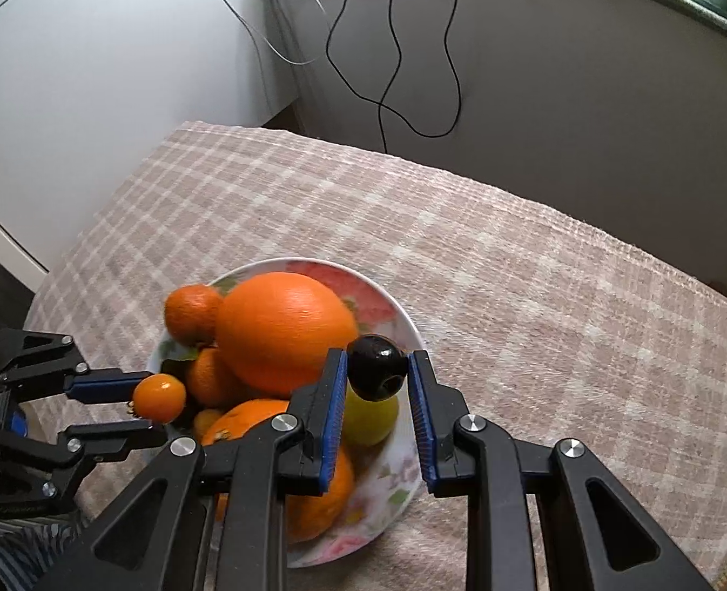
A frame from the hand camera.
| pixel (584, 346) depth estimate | 172 mm |
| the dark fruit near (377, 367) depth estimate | 118 mm |
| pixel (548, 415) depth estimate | 159 mm |
